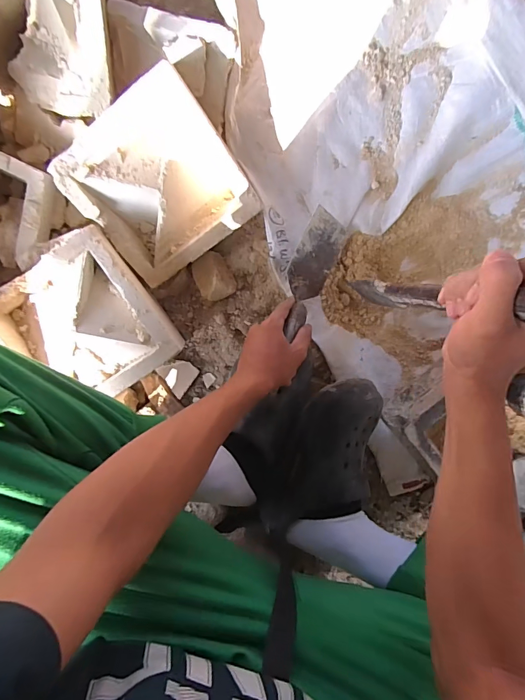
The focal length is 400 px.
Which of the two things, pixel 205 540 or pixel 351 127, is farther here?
pixel 351 127

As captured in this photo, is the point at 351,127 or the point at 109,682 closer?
the point at 109,682

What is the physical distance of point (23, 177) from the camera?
0.525 meters

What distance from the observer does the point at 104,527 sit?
0.259 metres

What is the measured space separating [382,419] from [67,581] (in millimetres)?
492

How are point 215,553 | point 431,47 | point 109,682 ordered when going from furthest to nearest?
point 431,47 → point 215,553 → point 109,682

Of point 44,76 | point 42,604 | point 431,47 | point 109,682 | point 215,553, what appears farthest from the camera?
point 431,47

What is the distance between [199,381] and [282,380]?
182 mm

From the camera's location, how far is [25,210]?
1.746 ft

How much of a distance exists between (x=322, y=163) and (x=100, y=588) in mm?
580

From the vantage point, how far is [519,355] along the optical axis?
0.860 ft

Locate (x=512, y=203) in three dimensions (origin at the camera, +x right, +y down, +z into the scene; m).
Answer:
(0.372, -0.218, 0.590)

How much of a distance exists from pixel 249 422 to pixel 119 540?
279 mm

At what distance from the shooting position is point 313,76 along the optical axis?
1.899ft

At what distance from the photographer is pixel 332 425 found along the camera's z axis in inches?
20.12

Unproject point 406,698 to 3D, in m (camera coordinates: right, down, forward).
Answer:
(0.127, 0.306, 0.348)

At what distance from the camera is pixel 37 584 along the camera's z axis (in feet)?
0.702

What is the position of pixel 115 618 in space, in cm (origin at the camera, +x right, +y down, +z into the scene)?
(-11.2, 20.4, 30.0)

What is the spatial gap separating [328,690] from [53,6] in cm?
75.8

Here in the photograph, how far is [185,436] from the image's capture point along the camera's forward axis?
344 mm

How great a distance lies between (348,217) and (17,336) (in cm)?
49.3

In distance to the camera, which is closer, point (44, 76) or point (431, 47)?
point (44, 76)

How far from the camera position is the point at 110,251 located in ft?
1.671
